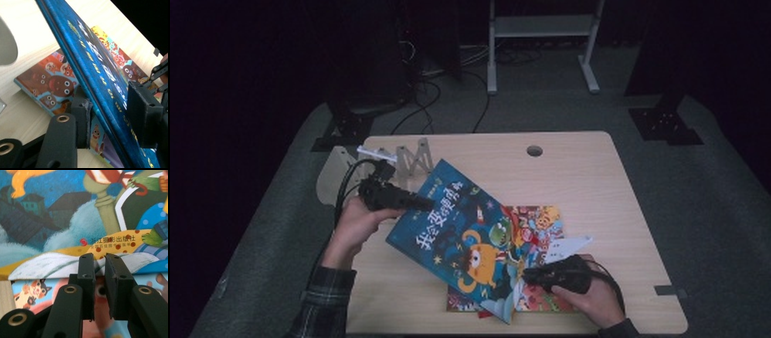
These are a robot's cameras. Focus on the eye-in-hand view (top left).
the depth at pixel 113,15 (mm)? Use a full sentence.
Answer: In this image, the depth of pixel 113,15 is roughly 529 millimeters.
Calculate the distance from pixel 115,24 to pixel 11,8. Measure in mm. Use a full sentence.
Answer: In the real scene, pixel 115,24 and pixel 11,8 are separated by 316 millimeters, point to point.
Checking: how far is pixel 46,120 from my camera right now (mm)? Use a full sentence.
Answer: Seen from the camera, pixel 46,120 lies at a depth of 263 millimeters.
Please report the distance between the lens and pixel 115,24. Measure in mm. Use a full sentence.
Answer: Pixel 115,24 sits 507 millimeters from the camera.
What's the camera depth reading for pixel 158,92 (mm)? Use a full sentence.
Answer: Looking through the camera, pixel 158,92 is about 321 millimeters away.
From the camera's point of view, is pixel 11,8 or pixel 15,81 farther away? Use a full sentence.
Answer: Between pixel 15,81 and pixel 11,8, the one lying at greater depth is pixel 11,8.
